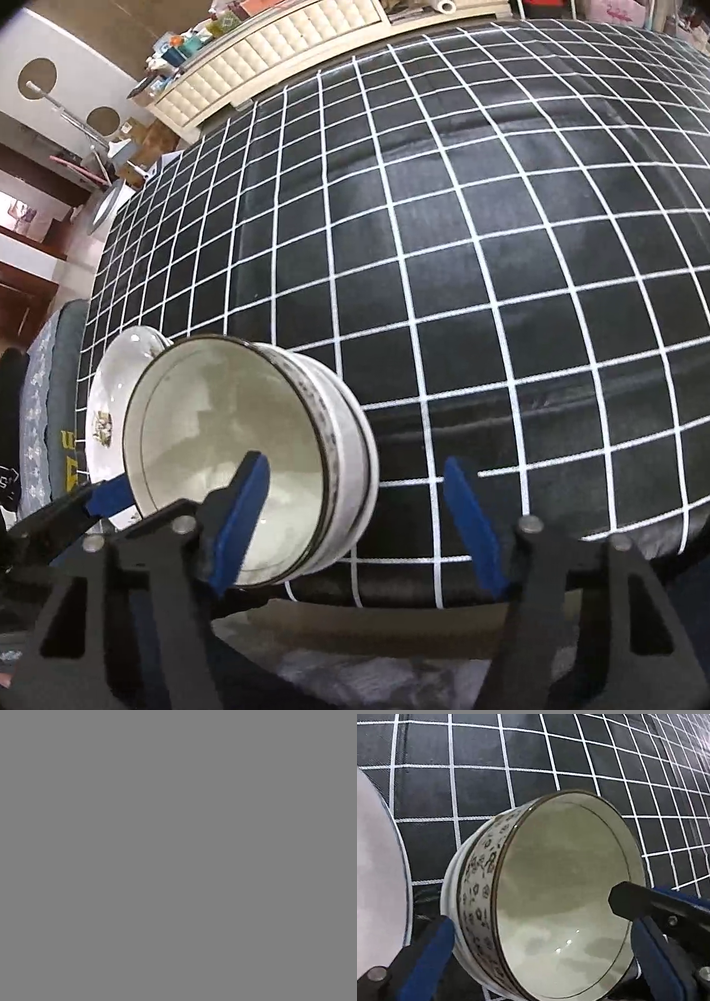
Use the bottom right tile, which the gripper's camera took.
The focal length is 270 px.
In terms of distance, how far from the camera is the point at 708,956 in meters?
0.080

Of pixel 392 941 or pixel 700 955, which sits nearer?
pixel 700 955

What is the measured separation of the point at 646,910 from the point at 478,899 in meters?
0.078

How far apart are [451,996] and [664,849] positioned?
0.915 feet

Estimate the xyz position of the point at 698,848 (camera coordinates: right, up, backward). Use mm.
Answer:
(243, 10, -349)

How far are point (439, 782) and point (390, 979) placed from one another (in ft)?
0.546

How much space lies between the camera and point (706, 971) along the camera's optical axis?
6.8 cm

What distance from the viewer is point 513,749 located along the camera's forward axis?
0.240 meters

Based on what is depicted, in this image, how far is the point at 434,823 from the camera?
19.2 centimetres

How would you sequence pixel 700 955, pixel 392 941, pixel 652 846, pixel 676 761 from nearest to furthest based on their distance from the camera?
pixel 700 955 < pixel 392 941 < pixel 652 846 < pixel 676 761

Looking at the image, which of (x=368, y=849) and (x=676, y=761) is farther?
(x=676, y=761)

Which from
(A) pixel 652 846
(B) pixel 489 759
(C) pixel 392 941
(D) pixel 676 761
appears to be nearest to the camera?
(C) pixel 392 941

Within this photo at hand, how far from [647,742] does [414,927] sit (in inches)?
14.95

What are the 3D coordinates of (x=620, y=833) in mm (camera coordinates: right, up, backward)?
(48, 13, -145)

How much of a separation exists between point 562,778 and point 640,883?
0.477 ft

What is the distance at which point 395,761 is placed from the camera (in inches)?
7.37

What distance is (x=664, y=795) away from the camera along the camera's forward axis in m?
0.338

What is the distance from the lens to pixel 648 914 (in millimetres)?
119

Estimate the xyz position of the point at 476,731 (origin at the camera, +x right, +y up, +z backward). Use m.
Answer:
(-0.053, 0.114, -0.227)

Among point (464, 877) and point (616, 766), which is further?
point (616, 766)

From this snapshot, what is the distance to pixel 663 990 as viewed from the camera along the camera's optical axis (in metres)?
0.075

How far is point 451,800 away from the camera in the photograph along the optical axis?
202mm

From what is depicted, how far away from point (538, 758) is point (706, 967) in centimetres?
23.0
